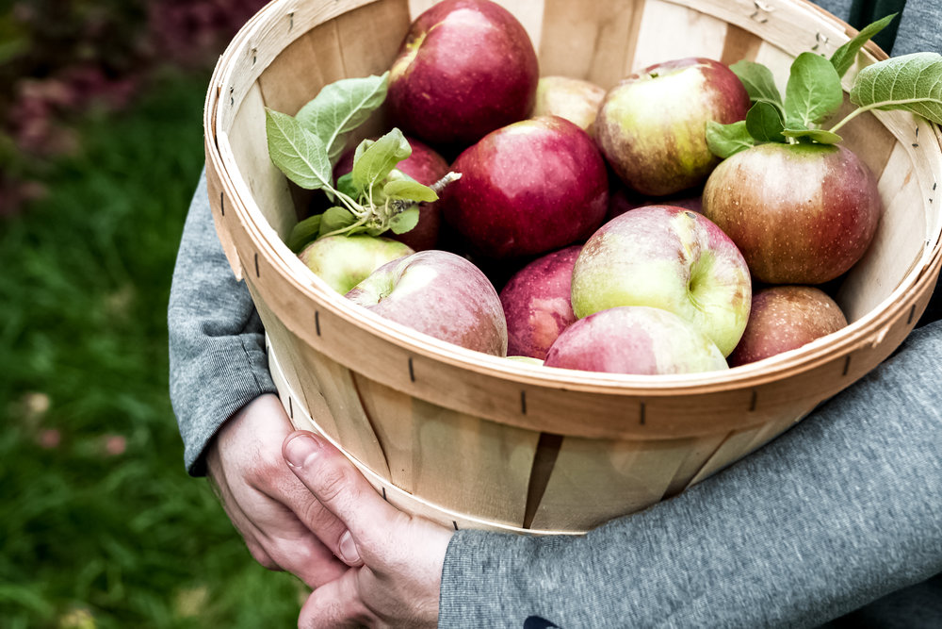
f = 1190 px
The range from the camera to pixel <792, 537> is 45 centimetres.
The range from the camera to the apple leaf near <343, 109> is 56 centimetres.
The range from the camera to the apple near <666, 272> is 49 centimetres.
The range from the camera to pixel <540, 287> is 53 centimetres.
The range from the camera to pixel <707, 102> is 54 centimetres.
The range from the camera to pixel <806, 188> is 51 centimetres.
